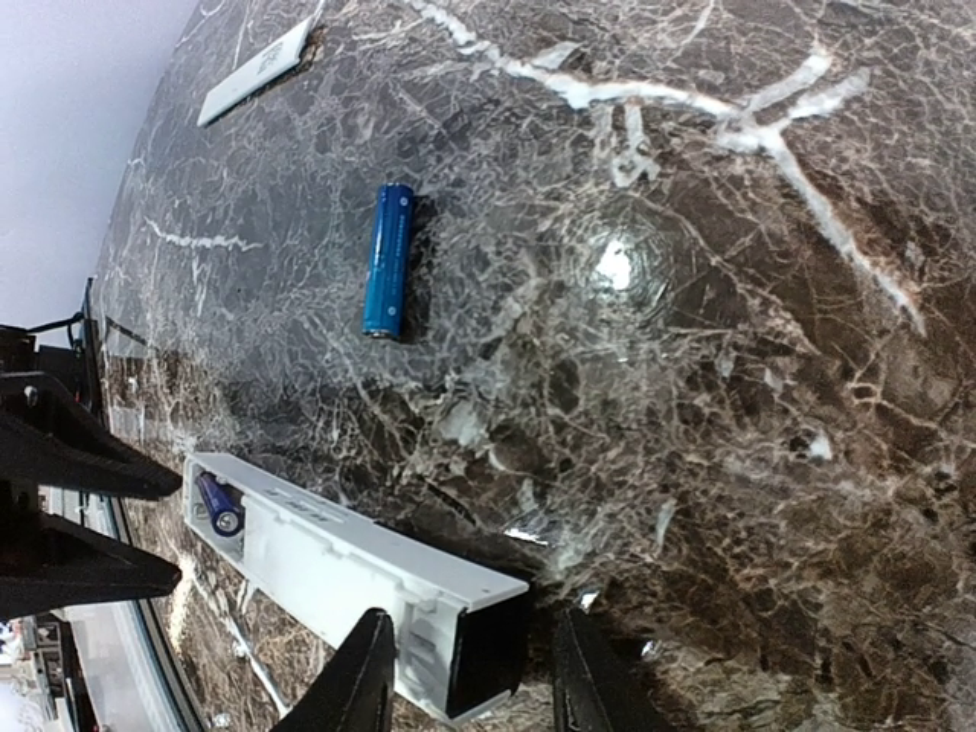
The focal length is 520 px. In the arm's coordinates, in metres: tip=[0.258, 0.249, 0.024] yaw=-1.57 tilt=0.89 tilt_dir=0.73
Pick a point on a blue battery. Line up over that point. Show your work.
Blue battery: pixel (394, 202)
Going straight down, the gripper lands at: (475, 632)
Gap right in the image ≈ -0.034 m
Gap up in the image ≈ 0.103 m
Image right, in the arm's axes = (cos(yaw), sin(yaw)) = (cos(-1.57), sin(-1.57)) = (0.001, -1.000)
Image up, in the arm's axes = (-sin(yaw), cos(yaw)) = (1.000, 0.001)
Move = gap right * image right + gap up * image up = -0.034 * (0.001, -1.000) + 0.103 * (1.000, 0.001) = (0.103, 0.034) m
Goal = tip + move = (0.258, 0.249) + (0.103, 0.034) = (0.361, 0.283) m
Distance to move = sqrt(0.103^2 + 0.034^2) = 0.108 m
Lined up already (within 0.02 m)? 0.108 >= 0.02, so no
